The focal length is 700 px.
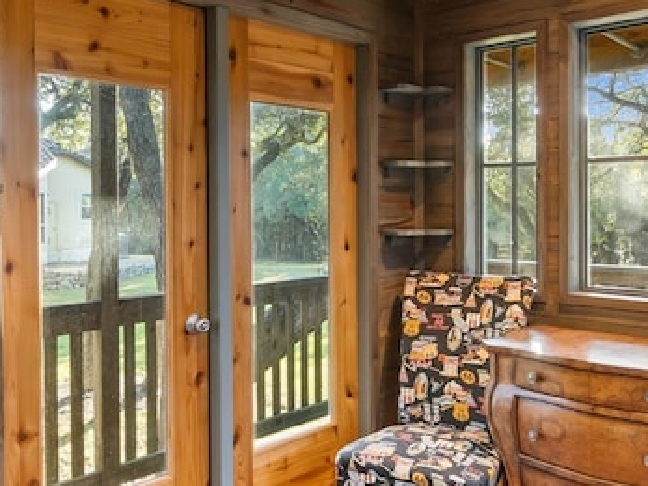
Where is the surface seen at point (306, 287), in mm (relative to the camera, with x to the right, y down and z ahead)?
(-71, 182, 2936)

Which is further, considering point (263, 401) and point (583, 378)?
point (263, 401)

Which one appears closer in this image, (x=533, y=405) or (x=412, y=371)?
(x=533, y=405)

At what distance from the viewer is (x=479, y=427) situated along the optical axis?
2822 millimetres

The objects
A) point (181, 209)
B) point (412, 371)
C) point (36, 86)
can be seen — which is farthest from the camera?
point (412, 371)

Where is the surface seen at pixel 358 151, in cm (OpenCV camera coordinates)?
(15, -40, 307)

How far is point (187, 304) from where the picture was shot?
2501 millimetres

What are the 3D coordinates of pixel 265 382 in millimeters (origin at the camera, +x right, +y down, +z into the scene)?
(-228, 547, 2818)

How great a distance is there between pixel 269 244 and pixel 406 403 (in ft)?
2.96

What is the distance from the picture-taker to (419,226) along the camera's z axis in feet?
10.9

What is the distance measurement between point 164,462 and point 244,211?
922 millimetres

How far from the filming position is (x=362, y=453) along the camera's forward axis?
2.59 metres

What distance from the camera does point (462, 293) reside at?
294 centimetres

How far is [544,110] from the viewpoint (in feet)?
9.39

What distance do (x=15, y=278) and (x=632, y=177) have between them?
2.24 meters

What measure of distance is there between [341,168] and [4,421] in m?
1.61

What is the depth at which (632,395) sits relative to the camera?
7.19 feet

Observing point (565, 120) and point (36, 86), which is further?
point (565, 120)

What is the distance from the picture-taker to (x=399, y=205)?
3232 millimetres

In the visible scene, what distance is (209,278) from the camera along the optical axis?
254 cm

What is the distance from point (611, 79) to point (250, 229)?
1.57 metres

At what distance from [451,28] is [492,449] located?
1.82 m

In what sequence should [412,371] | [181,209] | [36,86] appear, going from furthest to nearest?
[412,371] → [181,209] → [36,86]
